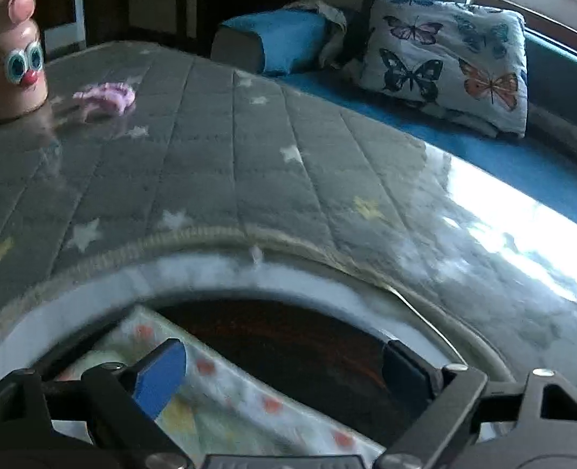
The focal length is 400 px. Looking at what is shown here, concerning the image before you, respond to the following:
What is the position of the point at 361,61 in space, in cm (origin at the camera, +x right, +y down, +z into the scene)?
(26.9, -63.7, 137.2)

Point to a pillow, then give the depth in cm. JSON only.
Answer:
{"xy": [445, 65], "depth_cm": 121.0}

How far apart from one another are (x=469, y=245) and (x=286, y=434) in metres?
0.184

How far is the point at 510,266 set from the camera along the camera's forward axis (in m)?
0.250

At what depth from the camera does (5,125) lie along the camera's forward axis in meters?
0.341

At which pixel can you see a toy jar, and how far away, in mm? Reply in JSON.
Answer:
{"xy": [8, 54], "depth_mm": 305}

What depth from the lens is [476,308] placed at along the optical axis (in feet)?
0.716

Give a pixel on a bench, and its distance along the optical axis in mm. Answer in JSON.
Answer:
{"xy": [499, 156], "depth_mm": 1116}

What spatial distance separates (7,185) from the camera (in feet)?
0.864

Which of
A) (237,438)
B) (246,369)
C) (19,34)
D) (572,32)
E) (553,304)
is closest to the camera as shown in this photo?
(237,438)

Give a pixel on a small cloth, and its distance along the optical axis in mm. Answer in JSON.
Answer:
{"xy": [105, 98], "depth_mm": 347}

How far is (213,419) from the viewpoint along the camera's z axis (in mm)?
156

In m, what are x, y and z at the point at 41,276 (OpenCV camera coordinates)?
(-0.145, 0.023, 0.203)

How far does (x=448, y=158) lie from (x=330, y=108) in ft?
0.434

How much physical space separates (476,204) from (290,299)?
18.6 cm

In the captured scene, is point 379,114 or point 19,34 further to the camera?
point 379,114

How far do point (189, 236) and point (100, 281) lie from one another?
0.062m

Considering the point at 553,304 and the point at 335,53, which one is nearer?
the point at 553,304

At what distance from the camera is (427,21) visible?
1.256m

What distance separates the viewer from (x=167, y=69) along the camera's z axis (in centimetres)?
46.0

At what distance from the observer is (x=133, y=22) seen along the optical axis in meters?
2.691
